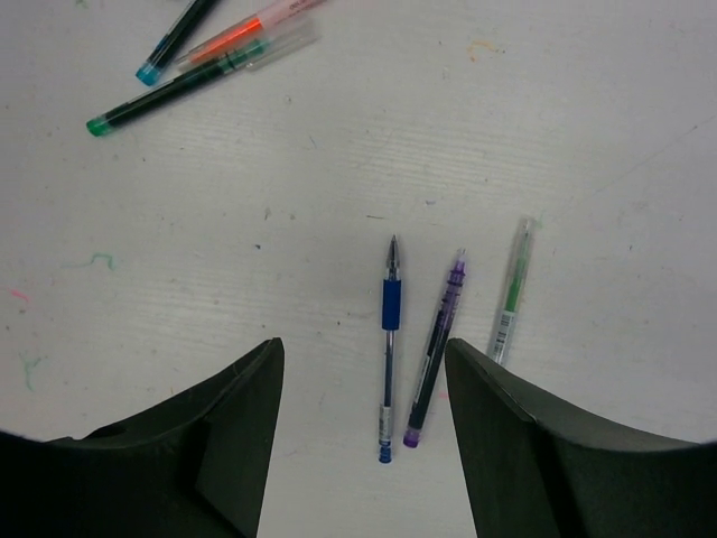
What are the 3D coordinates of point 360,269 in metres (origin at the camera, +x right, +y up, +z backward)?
(-0.004, 0.004, -0.260)

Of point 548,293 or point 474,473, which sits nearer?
point 474,473

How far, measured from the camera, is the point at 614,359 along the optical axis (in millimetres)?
258

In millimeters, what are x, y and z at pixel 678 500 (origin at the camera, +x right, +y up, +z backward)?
(30, -22, -43)

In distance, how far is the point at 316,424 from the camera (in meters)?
0.274

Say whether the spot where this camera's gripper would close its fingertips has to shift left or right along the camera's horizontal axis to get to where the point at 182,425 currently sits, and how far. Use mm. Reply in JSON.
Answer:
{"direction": "left", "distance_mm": 31}

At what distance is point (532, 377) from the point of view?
26.2 centimetres

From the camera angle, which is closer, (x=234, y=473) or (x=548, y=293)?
(x=234, y=473)

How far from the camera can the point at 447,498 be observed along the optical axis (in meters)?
0.276

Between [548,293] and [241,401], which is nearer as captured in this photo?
[241,401]

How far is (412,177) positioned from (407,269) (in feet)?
0.173

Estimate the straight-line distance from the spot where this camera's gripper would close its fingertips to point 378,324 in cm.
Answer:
11.5

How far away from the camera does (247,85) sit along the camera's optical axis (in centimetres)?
24.9

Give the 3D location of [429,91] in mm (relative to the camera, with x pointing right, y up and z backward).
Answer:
(35, 103, -244)

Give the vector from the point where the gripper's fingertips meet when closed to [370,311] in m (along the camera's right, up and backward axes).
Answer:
(0.003, -0.003, -0.113)

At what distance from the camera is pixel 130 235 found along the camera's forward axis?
265 millimetres

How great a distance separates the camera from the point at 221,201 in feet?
0.850

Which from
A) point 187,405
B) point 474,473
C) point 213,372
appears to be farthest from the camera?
point 213,372

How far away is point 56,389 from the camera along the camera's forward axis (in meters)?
0.281

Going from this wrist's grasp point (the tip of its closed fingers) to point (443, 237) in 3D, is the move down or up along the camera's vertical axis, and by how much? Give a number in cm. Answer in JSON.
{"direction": "up", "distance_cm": 4.0}

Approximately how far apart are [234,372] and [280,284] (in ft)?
0.515

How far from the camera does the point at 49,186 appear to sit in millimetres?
263

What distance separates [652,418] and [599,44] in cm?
21.7

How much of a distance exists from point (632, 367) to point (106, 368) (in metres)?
0.323

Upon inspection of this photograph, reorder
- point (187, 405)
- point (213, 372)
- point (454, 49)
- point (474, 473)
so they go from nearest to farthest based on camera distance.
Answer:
point (187, 405) < point (474, 473) < point (454, 49) < point (213, 372)

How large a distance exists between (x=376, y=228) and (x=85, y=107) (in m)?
0.185

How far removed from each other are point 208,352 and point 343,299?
91mm
